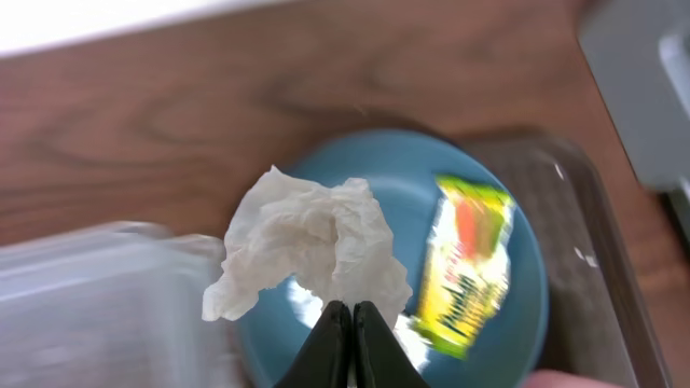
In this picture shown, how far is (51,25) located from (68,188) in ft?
0.52

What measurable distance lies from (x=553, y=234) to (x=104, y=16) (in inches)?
17.47

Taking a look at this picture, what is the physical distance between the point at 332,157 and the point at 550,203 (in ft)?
0.61

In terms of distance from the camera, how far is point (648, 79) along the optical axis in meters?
0.27

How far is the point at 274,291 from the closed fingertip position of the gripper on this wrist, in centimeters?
17.1

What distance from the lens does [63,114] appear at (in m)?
0.30

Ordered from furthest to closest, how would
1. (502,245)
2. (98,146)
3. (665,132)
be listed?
(98,146) → (665,132) → (502,245)

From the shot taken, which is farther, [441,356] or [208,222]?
[208,222]

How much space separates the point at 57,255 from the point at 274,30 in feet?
0.86

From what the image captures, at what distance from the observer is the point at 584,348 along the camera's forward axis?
0.863 ft

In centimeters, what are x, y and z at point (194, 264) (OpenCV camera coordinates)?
(-11.9, 5.4, 27.1)

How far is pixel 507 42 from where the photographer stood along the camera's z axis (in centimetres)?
32.7

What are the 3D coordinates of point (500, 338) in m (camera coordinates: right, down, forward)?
(0.105, 0.099, 0.239)

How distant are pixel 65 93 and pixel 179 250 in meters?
0.18

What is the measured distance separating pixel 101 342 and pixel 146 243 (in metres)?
0.08

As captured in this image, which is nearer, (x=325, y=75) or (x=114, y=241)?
(x=114, y=241)

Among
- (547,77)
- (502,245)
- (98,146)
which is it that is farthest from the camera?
(547,77)

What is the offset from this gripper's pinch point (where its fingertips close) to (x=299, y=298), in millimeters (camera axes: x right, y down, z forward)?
(-35, 44, 167)

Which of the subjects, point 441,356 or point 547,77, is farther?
point 547,77

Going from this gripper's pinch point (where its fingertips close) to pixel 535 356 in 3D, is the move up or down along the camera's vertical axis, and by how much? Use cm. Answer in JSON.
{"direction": "down", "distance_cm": 6.7}

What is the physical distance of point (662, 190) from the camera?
11.16 inches

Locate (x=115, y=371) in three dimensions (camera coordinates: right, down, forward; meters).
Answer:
(-0.170, 0.130, 0.254)

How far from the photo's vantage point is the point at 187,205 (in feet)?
0.94

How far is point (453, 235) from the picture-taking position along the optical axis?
259 mm

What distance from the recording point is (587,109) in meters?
0.31

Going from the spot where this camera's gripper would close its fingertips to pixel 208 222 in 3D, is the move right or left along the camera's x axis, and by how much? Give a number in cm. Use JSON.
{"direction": "left", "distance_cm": 11.2}

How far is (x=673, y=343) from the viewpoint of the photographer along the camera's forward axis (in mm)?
265
